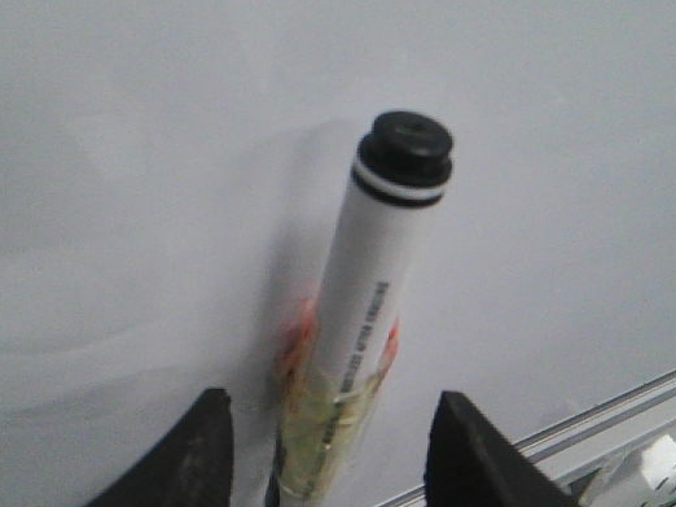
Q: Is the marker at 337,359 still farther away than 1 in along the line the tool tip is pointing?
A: no
